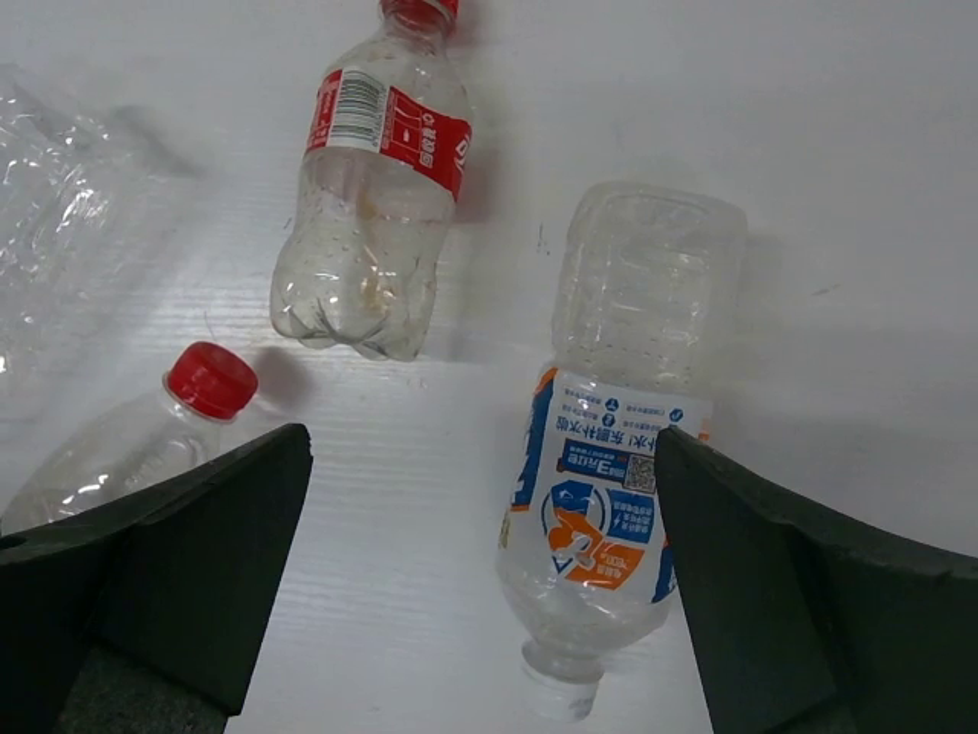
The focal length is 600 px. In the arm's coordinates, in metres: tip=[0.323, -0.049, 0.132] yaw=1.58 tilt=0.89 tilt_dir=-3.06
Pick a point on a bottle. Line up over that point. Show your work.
Bottle: at (382, 172)
Where the gripper would land: (516, 410)
Gap right in the picture: about -0.042 m
Gap up in the picture: about 0.086 m
Picture right, in the arm's axes = (cos(yaw), sin(yaw)) = (cos(1.58), sin(1.58)) = (-0.009, 1.000)
Picture up, in the arm's axes = (-sin(yaw), cos(yaw)) = (-1.000, -0.009)
Move = gap right * picture right + gap up * picture up = -0.042 * (-0.009, 1.000) + 0.086 * (-1.000, -0.009) = (-0.086, -0.043) m
New position = tip + move = (0.323, -0.049) + (-0.086, -0.043) = (0.237, -0.092) m
Length of the move = sqrt((-0.086)^2 + (-0.043)^2) = 0.096 m
Lined up before moving (within 0.02 m)? 0.096 >= 0.02, so no
